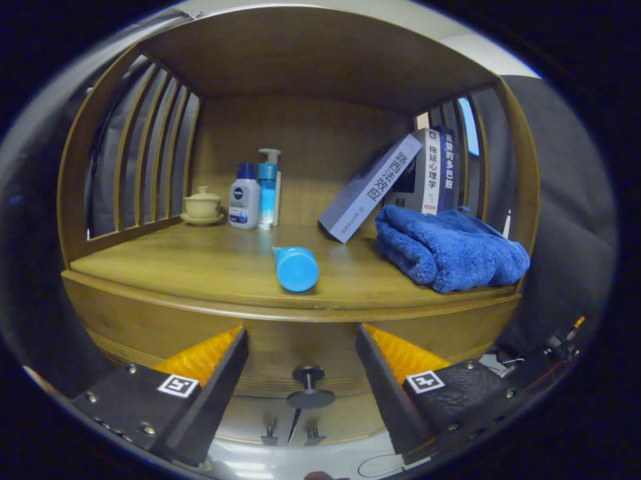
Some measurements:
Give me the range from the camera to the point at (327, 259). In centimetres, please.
About 25.9 centimetres
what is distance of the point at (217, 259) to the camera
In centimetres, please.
About 21.6 centimetres
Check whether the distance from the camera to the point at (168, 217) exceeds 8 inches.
Yep
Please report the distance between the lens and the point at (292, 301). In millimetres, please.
About 154 millimetres
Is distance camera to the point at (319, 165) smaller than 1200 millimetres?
Yep
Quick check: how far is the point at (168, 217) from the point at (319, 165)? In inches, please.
About 14.2 inches
